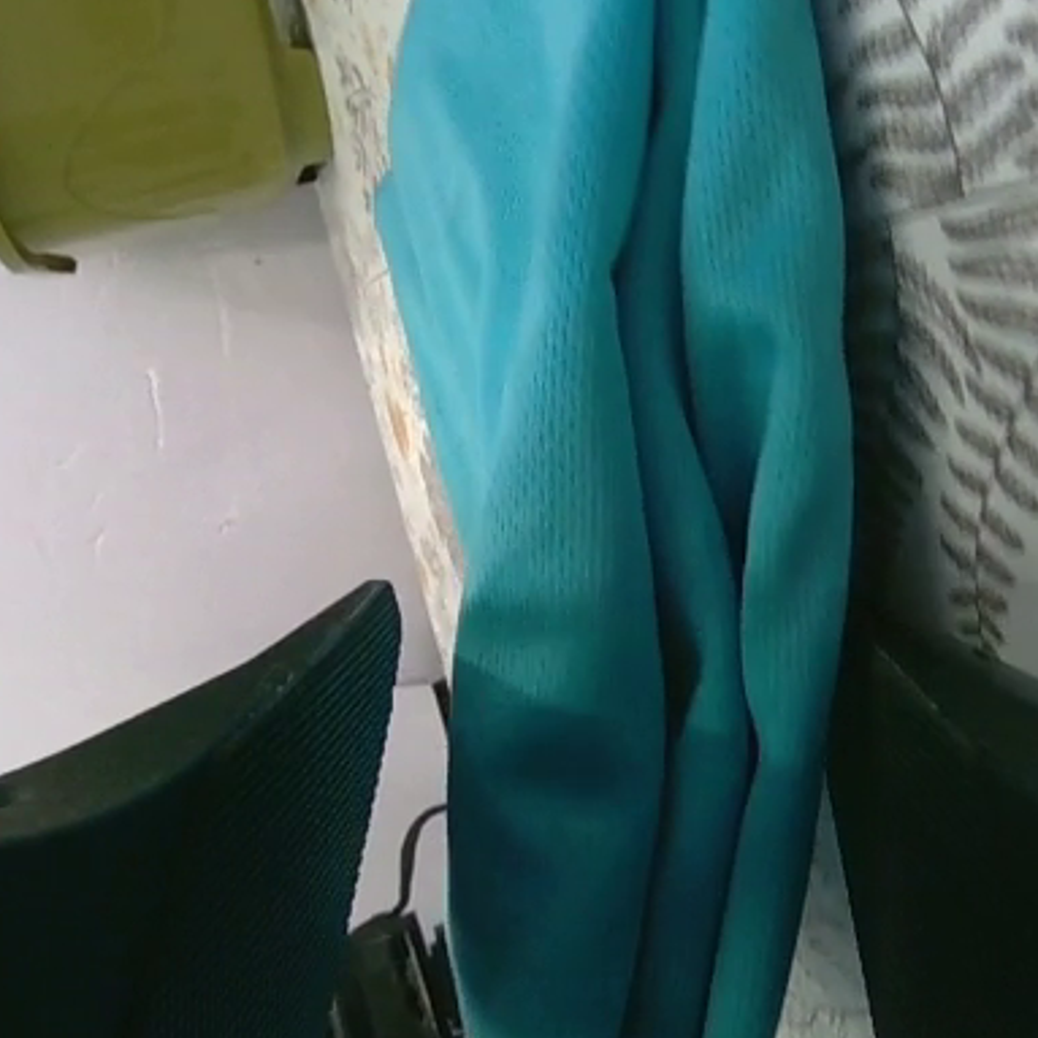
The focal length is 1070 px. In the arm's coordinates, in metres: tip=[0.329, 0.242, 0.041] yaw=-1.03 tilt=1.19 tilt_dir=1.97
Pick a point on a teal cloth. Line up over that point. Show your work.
Teal cloth: at (613, 226)
Going straight down, the gripper lands at: (792, 548)
Offset right in the image ≈ -0.005 m
Offset up in the image ≈ 0.056 m
Image right, in the arm's axes = (cos(yaw), sin(yaw)) = (cos(-1.03), sin(-1.03)) = (0.515, -0.857)
Image up, in the arm's axes = (-sin(yaw), cos(yaw)) = (0.857, 0.515)
Move = offset right * image right + offset up * image up = -0.005 * (0.515, -0.857) + 0.056 * (0.857, 0.515) = (0.045, 0.033) m
New position = tip + move = (0.329, 0.242) + (0.045, 0.033) = (0.374, 0.275) m
Length of the move = sqrt(0.045^2 + 0.033^2) = 0.056 m
Lined up already (within 0.02 m)? 0.056 >= 0.02, so no
